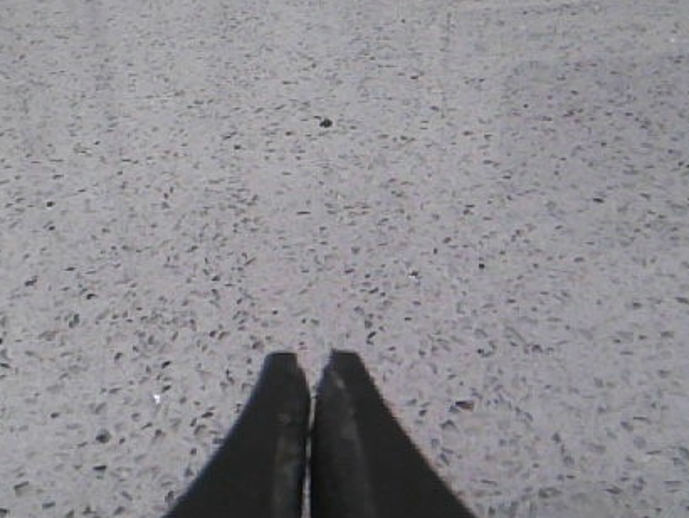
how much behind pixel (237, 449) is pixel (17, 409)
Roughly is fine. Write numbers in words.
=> Nine centimetres.
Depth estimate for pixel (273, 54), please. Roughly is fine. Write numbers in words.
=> Thirty centimetres.
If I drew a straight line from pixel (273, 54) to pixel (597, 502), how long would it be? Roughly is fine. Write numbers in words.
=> Twenty centimetres.
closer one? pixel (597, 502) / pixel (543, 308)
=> Pixel (597, 502).
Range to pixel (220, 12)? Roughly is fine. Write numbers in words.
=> Thirty-three centimetres.
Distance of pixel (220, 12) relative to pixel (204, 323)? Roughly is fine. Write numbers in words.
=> Eighteen centimetres.
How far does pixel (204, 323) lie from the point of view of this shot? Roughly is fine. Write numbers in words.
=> Nineteen centimetres.
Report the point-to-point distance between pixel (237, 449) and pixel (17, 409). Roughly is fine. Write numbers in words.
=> Ten centimetres.
